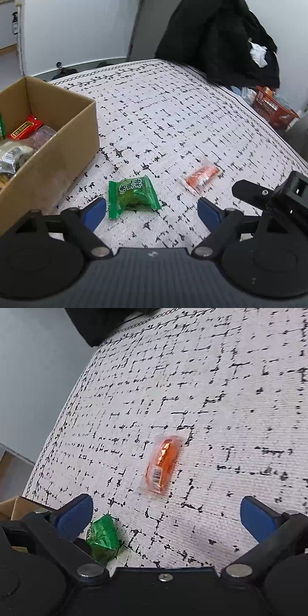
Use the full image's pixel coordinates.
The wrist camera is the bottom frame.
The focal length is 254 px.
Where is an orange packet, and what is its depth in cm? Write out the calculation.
Position in the image: (163, 464)
Endpoints: (151, 491), (171, 436)
Apparent size = sqrt((171 - 151)**2 + (491 - 436)**2) = 59 px
Physical size ~ 5.9 cm
Distance = focal length * physical size / apparent size = 254 * 5.9 / 59 = 25.4 cm
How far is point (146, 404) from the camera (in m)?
0.338
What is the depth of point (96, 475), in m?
0.344
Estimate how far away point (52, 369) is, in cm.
137.5
